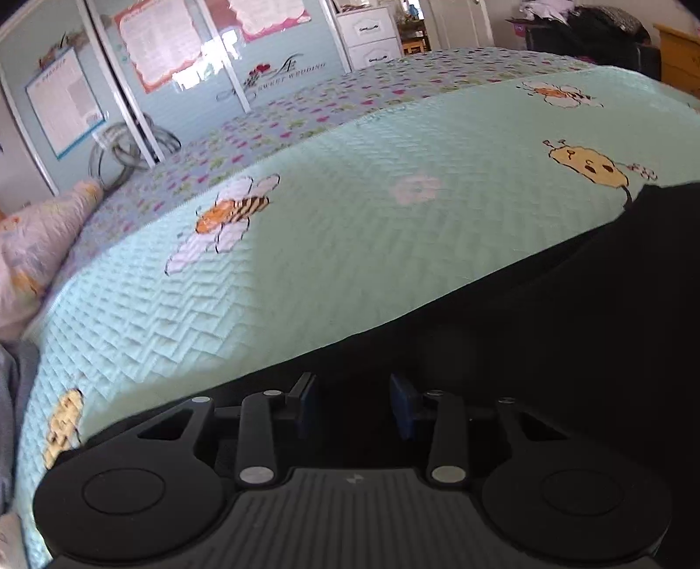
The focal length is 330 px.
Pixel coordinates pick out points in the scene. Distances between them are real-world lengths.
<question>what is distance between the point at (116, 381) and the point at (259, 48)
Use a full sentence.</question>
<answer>The 3D distance between the point at (116, 381) and the point at (259, 48) comes to 2.05 metres.</answer>
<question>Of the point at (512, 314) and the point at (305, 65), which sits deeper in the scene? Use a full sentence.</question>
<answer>Given the point at (512, 314) and the point at (305, 65), the farther one from the lens is the point at (305, 65).</answer>
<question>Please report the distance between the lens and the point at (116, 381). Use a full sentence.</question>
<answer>The point at (116, 381) appears at a camera distance of 0.23 metres.</answer>
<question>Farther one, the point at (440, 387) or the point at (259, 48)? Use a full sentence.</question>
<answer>Of the point at (440, 387) and the point at (259, 48), the more remote from the camera is the point at (259, 48).</answer>
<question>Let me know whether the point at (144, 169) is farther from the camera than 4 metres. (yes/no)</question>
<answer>No.</answer>
